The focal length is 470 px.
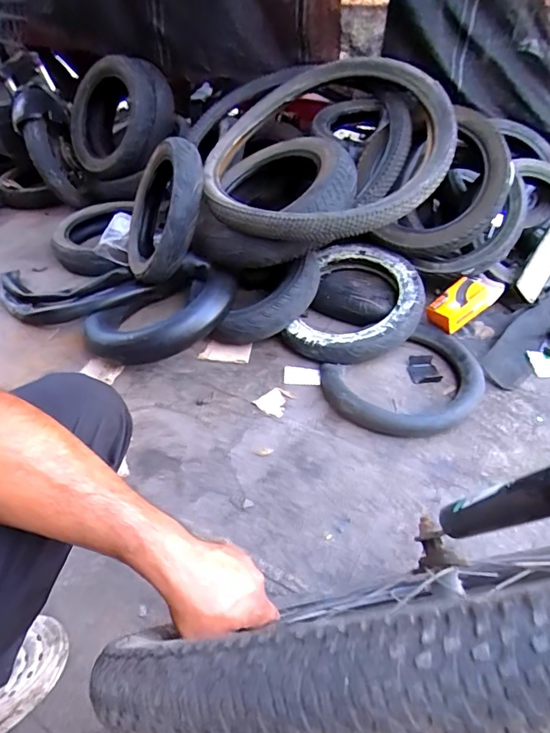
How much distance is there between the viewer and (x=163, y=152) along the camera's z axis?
44.21 inches

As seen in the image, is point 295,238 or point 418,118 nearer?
point 295,238

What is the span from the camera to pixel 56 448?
15.90 inches

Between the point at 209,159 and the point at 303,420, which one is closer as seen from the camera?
the point at 303,420

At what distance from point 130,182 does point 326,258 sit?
75.3 cm

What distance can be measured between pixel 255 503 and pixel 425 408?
0.40 m

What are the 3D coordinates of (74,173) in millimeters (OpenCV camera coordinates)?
(-703, -678, 1646)

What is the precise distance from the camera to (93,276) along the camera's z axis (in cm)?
134.9

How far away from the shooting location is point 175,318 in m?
1.02

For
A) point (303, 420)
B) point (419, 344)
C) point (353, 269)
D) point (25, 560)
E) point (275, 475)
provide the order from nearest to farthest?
point (25, 560), point (275, 475), point (303, 420), point (419, 344), point (353, 269)

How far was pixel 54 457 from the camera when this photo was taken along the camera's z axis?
1.311 feet

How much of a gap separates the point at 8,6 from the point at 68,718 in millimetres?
1701

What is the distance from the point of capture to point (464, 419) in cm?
92.8

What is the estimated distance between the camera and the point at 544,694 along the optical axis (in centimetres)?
15.3

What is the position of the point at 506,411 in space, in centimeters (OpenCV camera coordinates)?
(47.4, 9.2, 95.9)

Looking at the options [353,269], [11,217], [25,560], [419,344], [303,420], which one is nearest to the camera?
[25,560]

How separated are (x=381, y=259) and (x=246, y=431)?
1.844ft

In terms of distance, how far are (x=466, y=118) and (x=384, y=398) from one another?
73.2 cm

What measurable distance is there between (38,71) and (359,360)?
4.682 feet

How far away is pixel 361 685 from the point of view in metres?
0.17

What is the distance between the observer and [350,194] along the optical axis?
1.03 m

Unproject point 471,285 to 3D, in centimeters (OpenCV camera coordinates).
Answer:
(46.0, -18.9, 109.8)
